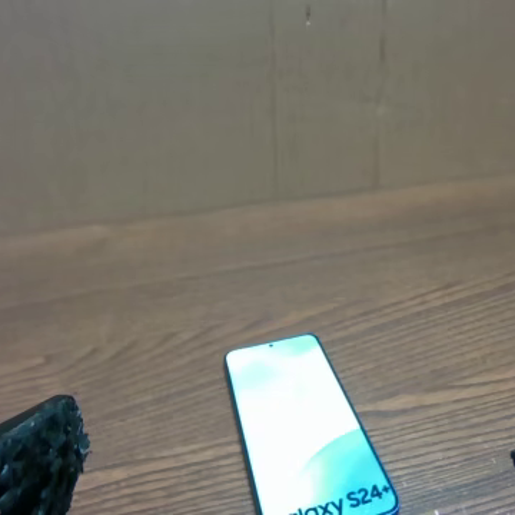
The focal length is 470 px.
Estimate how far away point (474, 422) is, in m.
0.31
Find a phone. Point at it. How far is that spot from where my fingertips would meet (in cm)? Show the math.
Where the fingertips would meet: at (306, 423), depth: about 9.5 cm
Phone: at (318, 474), depth: about 26.6 cm
Forward = object depth - fingertip depth = 26.6 - 9.5 = 17.1 cm
Right of the fingertips: about 0.5 cm
Down from the fingertips: about 9.0 cm
Total distance = sqrt(forward^2 + right^2 + down^2) = sqrt(17.1^2 + 0.5^2 + 9.0^2) = 19.3 cm
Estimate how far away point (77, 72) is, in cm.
49.7
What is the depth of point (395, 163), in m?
0.66
